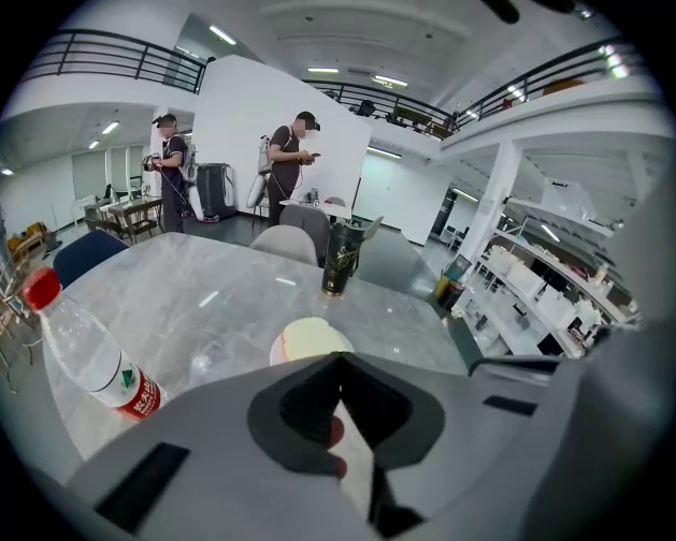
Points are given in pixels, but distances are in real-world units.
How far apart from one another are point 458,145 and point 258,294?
4.096 meters

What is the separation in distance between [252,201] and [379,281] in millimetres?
1804

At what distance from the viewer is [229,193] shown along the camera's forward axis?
8.539ft

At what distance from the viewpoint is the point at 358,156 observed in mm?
2279

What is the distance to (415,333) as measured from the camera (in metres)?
0.373

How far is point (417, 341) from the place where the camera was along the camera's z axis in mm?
350

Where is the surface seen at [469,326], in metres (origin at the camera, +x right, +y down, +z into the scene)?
(1.667, 0.714, 1.677)

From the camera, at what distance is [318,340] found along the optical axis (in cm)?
29.0

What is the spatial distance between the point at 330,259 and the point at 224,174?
10.858ft

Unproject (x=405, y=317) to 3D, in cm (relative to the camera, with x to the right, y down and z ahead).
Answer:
(18.7, 12.9, 42.1)

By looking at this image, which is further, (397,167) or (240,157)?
(397,167)

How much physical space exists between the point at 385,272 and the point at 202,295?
2250 mm

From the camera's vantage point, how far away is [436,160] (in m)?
3.138

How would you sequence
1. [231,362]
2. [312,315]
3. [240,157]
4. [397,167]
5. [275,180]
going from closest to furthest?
1. [231,362]
2. [312,315]
3. [275,180]
4. [240,157]
5. [397,167]

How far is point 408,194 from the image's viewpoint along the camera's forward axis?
13.341 ft

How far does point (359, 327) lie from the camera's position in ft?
1.157

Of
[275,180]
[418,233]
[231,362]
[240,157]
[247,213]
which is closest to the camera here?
[231,362]

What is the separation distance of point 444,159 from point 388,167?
1.446 m

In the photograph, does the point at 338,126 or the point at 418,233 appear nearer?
the point at 338,126

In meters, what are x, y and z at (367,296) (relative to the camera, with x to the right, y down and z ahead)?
(0.084, 0.076, 0.461)

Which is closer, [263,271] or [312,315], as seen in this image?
[312,315]

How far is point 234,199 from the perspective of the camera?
9.046ft

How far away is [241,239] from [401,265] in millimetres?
2568
